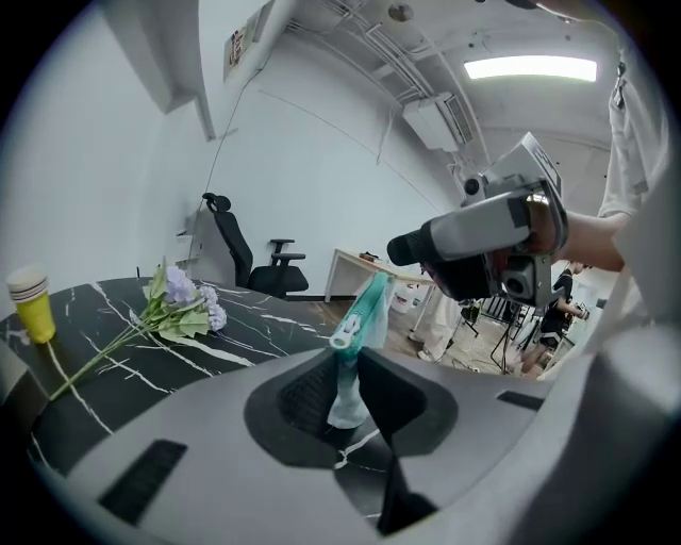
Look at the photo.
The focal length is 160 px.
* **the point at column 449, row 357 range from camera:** 165 centimetres.
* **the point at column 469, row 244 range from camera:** 7 centimetres.
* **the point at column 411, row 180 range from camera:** 239 centimetres.
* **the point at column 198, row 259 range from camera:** 113 centimetres.
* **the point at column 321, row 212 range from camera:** 173 centimetres.
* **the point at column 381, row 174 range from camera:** 202 centimetres.
